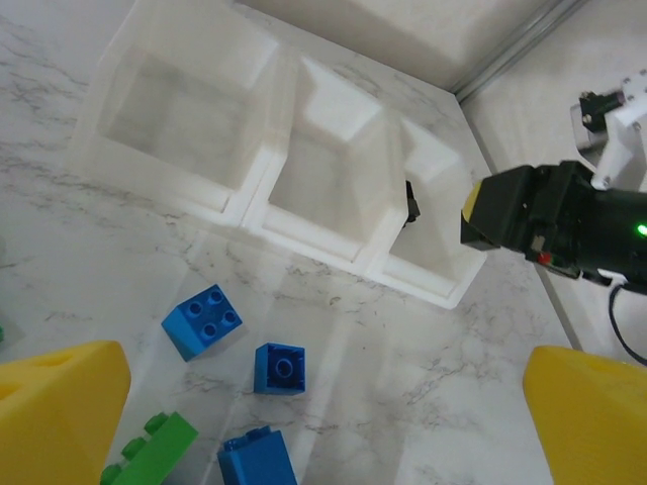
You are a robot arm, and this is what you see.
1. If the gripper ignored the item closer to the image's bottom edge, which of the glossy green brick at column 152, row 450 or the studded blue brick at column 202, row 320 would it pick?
The studded blue brick
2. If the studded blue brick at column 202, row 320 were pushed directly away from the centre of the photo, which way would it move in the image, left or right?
Left
